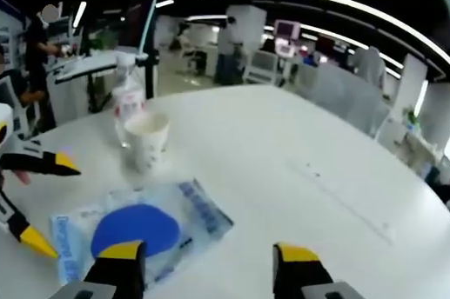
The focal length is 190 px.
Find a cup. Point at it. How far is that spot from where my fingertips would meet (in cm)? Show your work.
Where the fingertips would meet: pixel (221, 238), depth ~ 12.8 cm
Cup: pixel (146, 128), depth ~ 28.9 cm
Ahead = object depth - fingertip depth = 28.9 - 12.8 = 16.1 cm
Right of the fingertips ~ -10.8 cm
Down from the fingertips ~ -11.3 cm
Distance = sqrt(ahead**2 + right**2 + down**2) = sqrt(16.1**2 + (-10.8)**2 + (-11.3)**2) = 22.4 cm
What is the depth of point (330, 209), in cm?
25.7
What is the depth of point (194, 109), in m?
0.505
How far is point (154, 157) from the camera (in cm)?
26.6
